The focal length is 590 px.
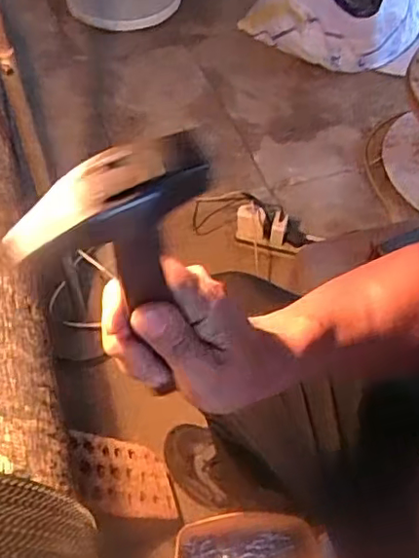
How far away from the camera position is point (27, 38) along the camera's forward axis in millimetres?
1602

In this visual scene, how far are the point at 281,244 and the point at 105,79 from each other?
25.03 inches

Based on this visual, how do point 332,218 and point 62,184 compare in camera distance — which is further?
point 332,218

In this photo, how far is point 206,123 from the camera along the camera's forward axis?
137.4cm

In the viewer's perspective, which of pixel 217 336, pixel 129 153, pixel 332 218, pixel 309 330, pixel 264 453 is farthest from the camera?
pixel 332 218

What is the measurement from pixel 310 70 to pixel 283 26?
136 millimetres

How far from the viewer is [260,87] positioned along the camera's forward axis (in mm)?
1416

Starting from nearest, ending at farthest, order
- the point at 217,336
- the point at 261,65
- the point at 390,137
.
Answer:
the point at 217,336 → the point at 390,137 → the point at 261,65

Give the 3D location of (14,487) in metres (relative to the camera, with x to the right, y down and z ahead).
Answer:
(-0.131, 0.139, 0.390)

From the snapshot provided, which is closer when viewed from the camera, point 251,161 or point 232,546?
point 232,546

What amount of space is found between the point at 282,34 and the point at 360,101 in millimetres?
250

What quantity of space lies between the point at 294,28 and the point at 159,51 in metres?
0.337

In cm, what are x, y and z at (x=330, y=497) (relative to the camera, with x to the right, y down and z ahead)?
(11.6, 20.9, 57.4)

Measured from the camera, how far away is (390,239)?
0.861 m

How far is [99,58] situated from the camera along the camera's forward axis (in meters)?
1.443

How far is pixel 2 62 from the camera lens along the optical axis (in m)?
0.605

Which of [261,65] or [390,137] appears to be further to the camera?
[261,65]

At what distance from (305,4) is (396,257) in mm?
1140

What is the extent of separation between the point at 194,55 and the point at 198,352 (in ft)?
4.270

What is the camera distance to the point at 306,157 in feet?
4.322

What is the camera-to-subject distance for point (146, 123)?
1372 mm

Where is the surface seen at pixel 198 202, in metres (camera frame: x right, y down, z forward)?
(-0.023, -0.152, 1.166)

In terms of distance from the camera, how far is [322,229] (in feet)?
3.892
